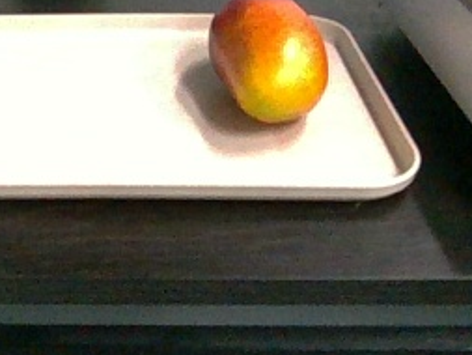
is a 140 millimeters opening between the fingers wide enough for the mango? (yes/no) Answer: yes
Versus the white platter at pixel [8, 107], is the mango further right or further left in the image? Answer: right
